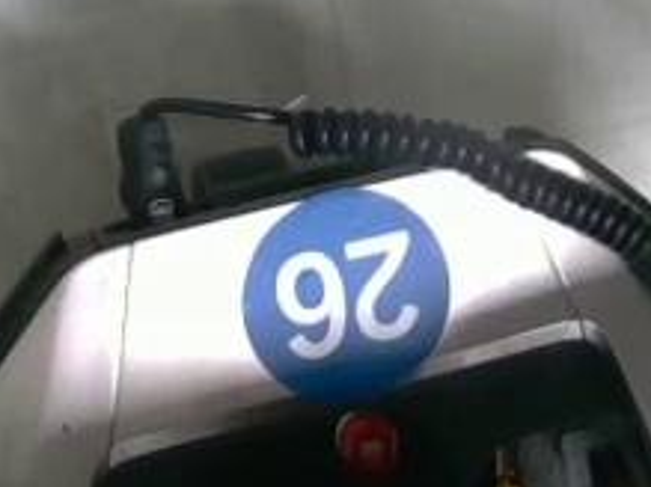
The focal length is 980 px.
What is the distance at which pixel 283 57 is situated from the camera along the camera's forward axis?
62.9cm

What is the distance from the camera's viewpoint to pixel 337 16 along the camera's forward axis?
63.8 cm

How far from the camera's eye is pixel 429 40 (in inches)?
25.89

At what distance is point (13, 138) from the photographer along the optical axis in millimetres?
587

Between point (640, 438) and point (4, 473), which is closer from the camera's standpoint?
point (4, 473)

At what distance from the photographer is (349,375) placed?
0.44 meters

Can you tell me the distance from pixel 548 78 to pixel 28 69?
0.35m

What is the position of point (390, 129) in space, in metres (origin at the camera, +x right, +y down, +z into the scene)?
(0.027, -0.050, 0.435)

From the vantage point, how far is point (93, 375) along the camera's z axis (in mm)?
410

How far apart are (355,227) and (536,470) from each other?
277mm

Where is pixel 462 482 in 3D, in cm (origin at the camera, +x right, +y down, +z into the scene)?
(6.6, 12.0, 48.6)

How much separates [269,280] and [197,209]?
0.158 feet

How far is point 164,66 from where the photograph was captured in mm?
610

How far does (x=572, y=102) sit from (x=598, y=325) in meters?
0.27

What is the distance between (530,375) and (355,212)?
0.413ft

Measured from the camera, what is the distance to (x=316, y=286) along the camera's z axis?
43.1cm

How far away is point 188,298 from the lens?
415 millimetres

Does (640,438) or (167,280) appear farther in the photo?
(640,438)

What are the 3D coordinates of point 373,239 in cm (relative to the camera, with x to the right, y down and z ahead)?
(1.9, -0.2, 43.5)

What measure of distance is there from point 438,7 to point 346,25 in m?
0.07
